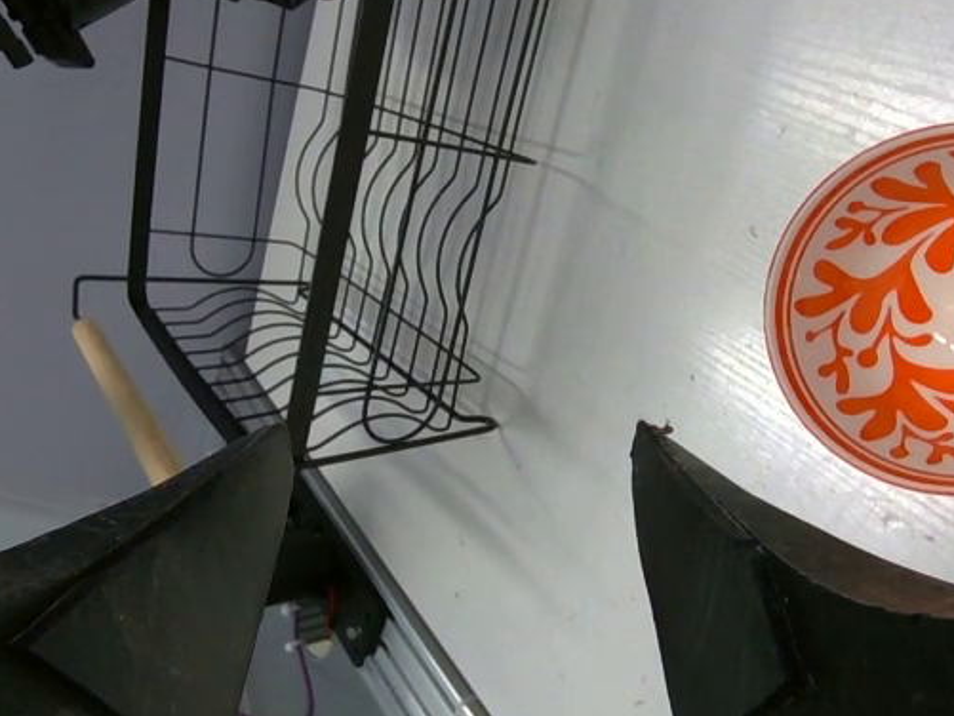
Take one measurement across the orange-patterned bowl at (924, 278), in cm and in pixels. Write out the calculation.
Actual size ≈ 11.3 cm
Edge pixels: (922, 130), (922, 490)
Apparent size = 490 - 130 = 360 px
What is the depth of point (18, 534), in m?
0.46
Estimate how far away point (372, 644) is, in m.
0.60
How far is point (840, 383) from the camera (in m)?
0.27
